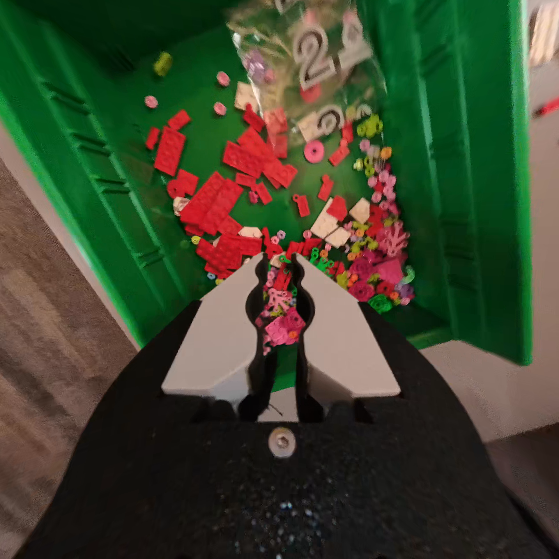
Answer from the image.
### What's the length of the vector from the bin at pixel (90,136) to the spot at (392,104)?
7.7 inches

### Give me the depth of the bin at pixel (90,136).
5.3 inches

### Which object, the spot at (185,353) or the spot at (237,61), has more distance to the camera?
the spot at (237,61)

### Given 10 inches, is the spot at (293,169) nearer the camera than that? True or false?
true

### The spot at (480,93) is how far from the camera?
4.4 inches

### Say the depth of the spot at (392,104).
6.6 inches

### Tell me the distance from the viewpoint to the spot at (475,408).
11.2 inches

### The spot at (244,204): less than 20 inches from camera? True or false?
true

